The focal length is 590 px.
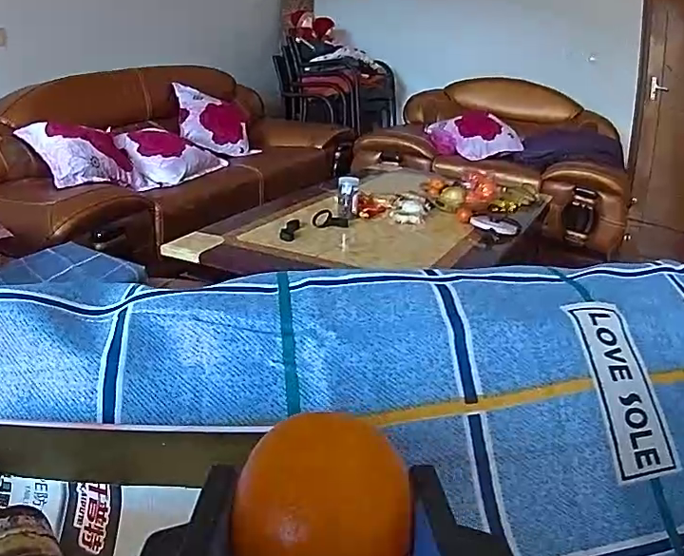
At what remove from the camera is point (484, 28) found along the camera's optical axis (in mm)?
3788

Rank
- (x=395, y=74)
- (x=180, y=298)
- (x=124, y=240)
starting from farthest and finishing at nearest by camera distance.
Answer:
(x=395, y=74) > (x=124, y=240) > (x=180, y=298)

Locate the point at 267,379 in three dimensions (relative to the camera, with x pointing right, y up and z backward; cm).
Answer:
(-3.2, -4.4, -24.9)

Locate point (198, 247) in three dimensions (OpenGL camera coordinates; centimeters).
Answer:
(-36.8, 8.1, -147.0)

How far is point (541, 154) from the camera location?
123.58 inches

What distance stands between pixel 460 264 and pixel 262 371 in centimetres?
123.8

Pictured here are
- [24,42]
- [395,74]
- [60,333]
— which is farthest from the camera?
[395,74]

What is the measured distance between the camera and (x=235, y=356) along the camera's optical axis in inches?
9.95

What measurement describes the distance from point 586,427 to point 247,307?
16.5 cm

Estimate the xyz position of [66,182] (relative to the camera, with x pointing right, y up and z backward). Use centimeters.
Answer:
(-98.1, 35.8, -192.0)

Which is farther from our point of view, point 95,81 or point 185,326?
point 95,81

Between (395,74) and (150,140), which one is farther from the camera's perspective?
(395,74)

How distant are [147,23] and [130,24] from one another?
0.140 meters

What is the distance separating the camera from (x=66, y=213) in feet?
5.750

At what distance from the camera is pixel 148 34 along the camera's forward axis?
304.9 cm

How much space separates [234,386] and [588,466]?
15.9 cm

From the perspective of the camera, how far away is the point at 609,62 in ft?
11.653

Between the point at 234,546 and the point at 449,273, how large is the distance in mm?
231

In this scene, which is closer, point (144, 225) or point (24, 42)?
point (144, 225)

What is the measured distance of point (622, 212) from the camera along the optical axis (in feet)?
9.254

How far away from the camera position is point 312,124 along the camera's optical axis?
3.536 m

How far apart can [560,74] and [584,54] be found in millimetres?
232

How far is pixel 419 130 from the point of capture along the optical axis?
345.5 centimetres
